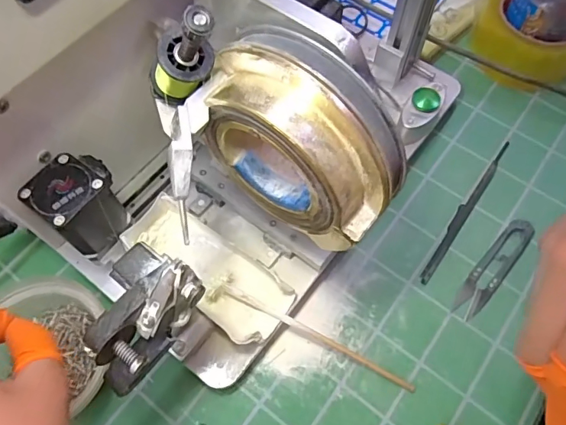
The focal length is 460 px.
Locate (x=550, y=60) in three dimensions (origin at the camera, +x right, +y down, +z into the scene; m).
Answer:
(0.245, -0.140, 0.419)

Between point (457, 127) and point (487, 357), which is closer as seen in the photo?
point (487, 357)

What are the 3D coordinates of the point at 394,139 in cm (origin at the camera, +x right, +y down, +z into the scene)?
(5.3, -3.4, 21.6)

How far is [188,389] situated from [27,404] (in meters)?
0.143

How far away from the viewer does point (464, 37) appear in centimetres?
47.8

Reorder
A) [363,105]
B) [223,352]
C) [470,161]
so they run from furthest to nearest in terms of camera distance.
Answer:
[470,161] → [223,352] → [363,105]

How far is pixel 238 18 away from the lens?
23.3cm

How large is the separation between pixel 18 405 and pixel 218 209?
20.2 cm

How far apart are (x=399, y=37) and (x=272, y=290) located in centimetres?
24.3

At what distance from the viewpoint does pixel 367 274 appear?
0.371m

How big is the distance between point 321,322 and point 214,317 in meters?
0.083

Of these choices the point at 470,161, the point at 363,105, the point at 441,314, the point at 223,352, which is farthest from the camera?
the point at 470,161

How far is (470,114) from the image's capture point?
438 millimetres

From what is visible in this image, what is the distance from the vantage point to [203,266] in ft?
1.154

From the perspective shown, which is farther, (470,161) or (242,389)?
(470,161)

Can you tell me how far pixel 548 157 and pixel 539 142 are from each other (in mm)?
17

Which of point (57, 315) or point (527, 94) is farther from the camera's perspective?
point (527, 94)

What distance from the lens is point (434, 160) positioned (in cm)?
41.7

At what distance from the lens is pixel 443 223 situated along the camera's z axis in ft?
1.283

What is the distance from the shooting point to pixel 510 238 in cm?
38.1

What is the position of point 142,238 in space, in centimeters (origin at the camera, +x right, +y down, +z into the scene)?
(-10.6, 2.0, 34.5)

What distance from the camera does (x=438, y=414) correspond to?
12.83 inches

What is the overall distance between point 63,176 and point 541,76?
16.71 inches
